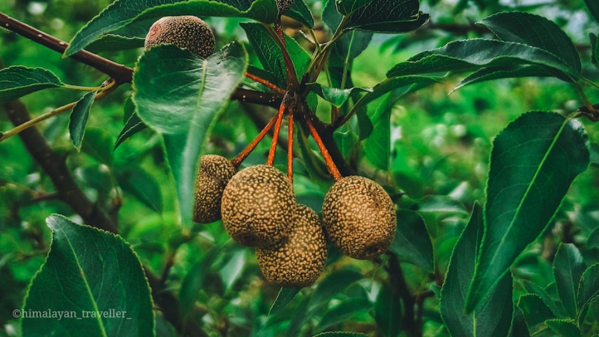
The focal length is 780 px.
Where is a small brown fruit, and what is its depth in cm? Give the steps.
Pixel: (359, 217)
Edge pixels: (343, 178), (375, 255)
Apparent size = √((375 − 343)² + (255 − 178)²) = 83 px
Actual size ≈ 3.1 cm
Distance from the camera = focal length × actual size ÷ apparent size = 780 × 3.1 ÷ 83 = 29.1 cm
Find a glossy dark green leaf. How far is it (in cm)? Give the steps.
Pixel: (526, 189)
Edge pixels: (468, 311), (560, 115)
Apparent size = √((560 − 468)² + (311 − 115)²) = 217 px
Actual size ≈ 7.0 cm
Distance from the camera = focal length × actual size ÷ apparent size = 780 × 7.0 ÷ 217 = 25.2 cm
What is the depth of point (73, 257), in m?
0.27
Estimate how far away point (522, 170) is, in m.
0.26
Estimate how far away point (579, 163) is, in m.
0.26
